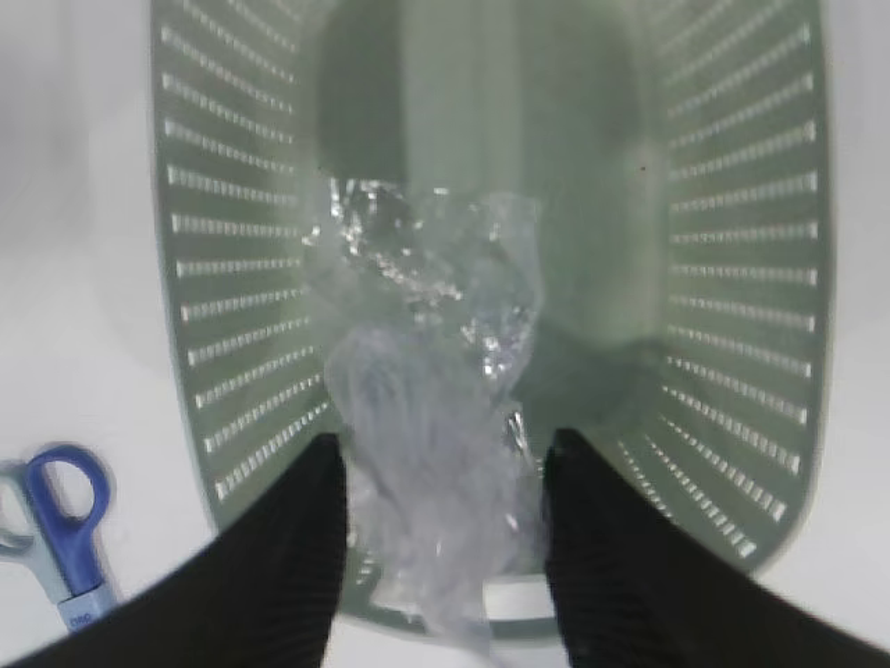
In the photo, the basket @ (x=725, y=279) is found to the right of the gripper.
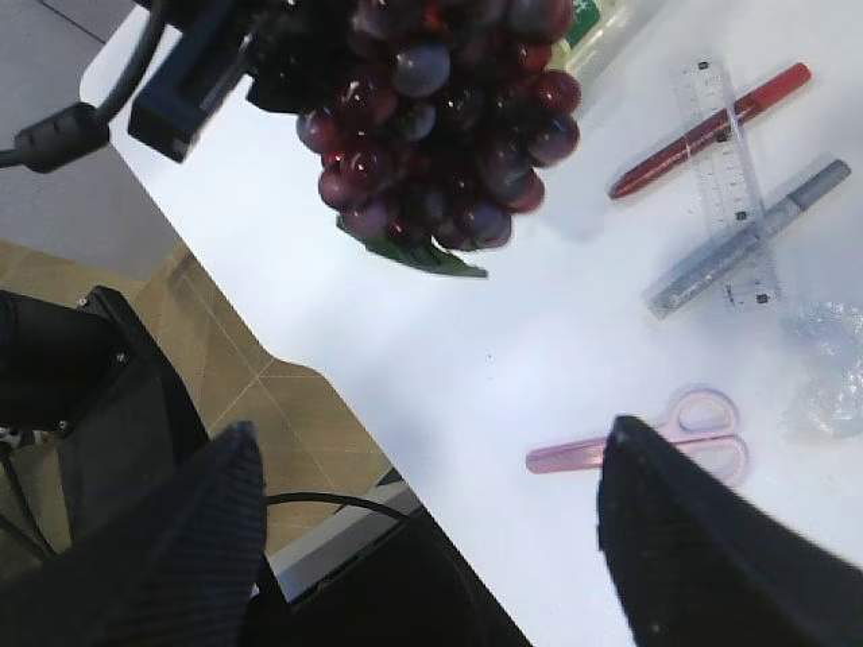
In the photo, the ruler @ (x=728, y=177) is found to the right of the gripper.
